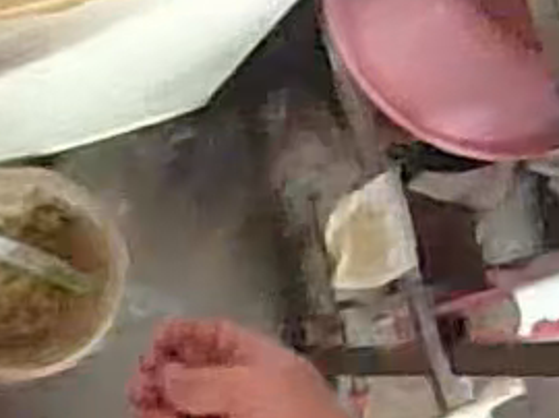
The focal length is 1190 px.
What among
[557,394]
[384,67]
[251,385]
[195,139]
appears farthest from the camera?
[557,394]

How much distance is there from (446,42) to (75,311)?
1.928 ft

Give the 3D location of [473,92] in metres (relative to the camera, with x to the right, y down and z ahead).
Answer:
(0.148, -0.090, 0.930)

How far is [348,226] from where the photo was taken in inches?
39.87

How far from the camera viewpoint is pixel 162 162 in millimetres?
1381

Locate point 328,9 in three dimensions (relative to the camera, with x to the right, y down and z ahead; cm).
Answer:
(3.8, -16.0, 95.9)

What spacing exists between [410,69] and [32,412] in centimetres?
63.4

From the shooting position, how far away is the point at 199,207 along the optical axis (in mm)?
1392

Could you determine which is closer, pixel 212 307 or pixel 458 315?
pixel 458 315

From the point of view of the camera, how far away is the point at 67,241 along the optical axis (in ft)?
4.47

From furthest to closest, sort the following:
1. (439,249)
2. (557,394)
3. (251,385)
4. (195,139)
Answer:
(557,394)
(195,139)
(439,249)
(251,385)

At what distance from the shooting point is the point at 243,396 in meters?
0.54

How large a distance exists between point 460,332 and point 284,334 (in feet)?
1.26

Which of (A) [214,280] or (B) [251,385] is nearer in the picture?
(B) [251,385]

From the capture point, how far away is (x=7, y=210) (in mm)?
1331

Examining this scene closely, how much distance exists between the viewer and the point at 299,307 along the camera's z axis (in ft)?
4.57

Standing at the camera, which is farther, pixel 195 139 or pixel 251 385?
pixel 195 139

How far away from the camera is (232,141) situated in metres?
1.37

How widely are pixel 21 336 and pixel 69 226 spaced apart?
13.8cm

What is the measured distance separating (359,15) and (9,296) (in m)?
0.57

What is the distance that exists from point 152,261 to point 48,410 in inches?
8.43

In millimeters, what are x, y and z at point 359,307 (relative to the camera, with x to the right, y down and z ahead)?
(86, 107, 1298)

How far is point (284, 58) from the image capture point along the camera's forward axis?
132.9 centimetres
